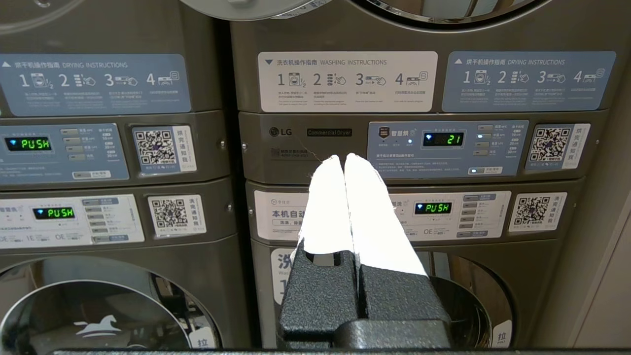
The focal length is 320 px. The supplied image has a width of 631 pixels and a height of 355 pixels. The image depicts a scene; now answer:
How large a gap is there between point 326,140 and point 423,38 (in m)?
0.217

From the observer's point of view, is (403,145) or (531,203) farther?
(531,203)

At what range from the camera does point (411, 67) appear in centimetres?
49.8

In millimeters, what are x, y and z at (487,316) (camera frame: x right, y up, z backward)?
(391, -319, -728)

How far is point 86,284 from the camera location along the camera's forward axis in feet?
2.180

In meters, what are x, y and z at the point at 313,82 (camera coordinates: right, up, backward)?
(-0.006, 0.151, -0.509)

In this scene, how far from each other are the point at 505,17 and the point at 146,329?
0.927 meters

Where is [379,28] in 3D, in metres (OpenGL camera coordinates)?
(0.093, 0.224, -0.477)

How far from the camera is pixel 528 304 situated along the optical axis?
73.4 centimetres

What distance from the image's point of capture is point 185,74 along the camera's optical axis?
0.520 meters

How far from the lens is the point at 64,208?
0.580m

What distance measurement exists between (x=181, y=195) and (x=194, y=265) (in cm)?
16.1

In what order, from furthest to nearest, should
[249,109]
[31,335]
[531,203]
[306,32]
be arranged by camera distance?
[31,335]
[531,203]
[249,109]
[306,32]

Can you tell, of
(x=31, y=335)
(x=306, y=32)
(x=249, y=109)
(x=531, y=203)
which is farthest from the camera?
(x=31, y=335)

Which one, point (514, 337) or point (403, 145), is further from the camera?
point (514, 337)

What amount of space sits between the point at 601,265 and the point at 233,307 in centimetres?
82.7

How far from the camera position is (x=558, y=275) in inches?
29.05

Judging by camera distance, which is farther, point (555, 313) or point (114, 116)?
point (555, 313)

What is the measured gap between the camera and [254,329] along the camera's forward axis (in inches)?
30.90

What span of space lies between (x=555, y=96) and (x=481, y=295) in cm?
43.4

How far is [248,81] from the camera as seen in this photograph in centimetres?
52.2

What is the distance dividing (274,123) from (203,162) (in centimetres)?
15.7

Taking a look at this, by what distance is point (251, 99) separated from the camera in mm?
532
